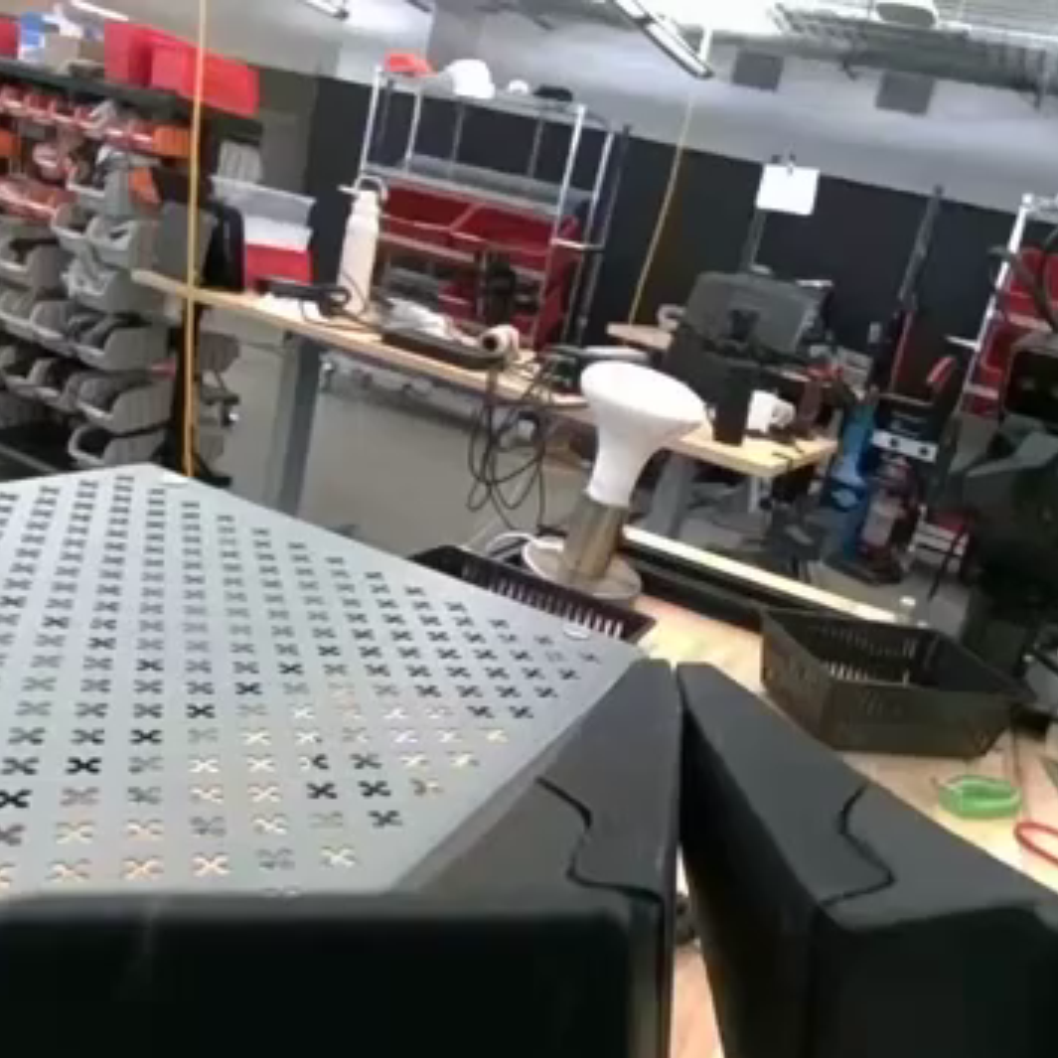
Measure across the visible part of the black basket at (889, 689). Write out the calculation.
Real span ≈ 16.8 cm
Edges: (765, 676), (1020, 697)
Span in the image = √((1020 - 765)² + (697 - 676)²) = 256 px
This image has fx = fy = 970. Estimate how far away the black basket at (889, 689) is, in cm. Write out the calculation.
Distance from the camera = focal length × real span / span in the image = 970 × 16.8 / 256 = 63.7 cm
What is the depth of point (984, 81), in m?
4.44
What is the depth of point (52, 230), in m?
2.69
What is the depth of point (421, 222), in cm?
451.6
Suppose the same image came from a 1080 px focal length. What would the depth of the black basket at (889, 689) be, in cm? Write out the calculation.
Distance from the camera = focal length × real span / span in the image = 1080 × 16.8 / 256 = 70.9 cm
